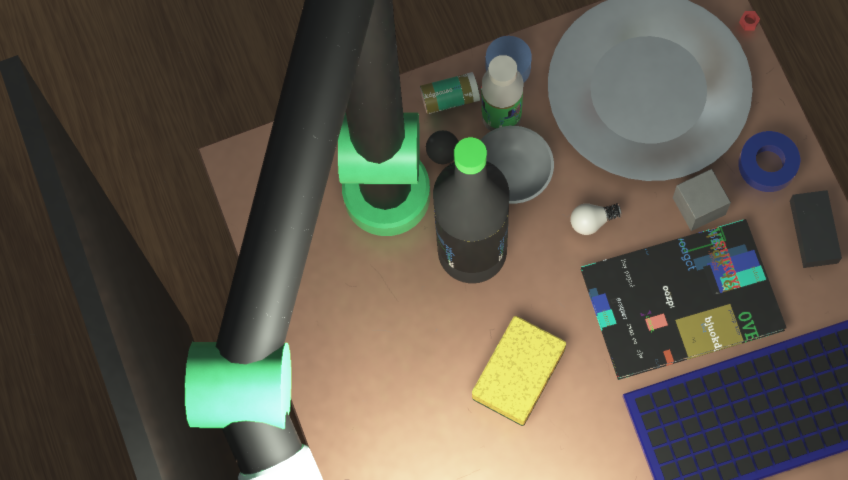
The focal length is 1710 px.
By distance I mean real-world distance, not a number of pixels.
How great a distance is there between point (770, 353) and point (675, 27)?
15.37 inches

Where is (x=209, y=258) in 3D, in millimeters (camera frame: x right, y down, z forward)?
(-320, 28, 2555)

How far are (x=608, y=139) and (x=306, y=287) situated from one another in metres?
0.37

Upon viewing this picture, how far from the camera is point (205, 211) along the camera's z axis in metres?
2.58

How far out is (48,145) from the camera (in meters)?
1.57

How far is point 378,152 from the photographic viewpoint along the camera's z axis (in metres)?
1.70

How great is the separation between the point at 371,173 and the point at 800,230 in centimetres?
47.7

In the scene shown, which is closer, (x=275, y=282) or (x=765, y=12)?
(x=275, y=282)

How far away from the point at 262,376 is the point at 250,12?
1354 millimetres

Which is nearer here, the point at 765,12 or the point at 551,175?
the point at 551,175

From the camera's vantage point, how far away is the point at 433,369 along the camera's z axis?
1.83 m

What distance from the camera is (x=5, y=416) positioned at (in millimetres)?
2491

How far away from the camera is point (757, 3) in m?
2.65

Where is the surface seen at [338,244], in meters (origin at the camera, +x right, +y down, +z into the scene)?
(-0.094, 0.005, 1.881)

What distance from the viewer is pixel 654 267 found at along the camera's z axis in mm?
1849

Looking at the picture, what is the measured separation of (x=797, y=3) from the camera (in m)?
2.65

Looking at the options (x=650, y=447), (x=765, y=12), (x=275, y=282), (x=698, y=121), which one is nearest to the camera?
(x=275, y=282)

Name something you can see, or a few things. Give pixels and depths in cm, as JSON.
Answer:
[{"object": "ball", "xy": [441, 146], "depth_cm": 187.3}, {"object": "bulb", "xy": [593, 217], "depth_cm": 184.7}]
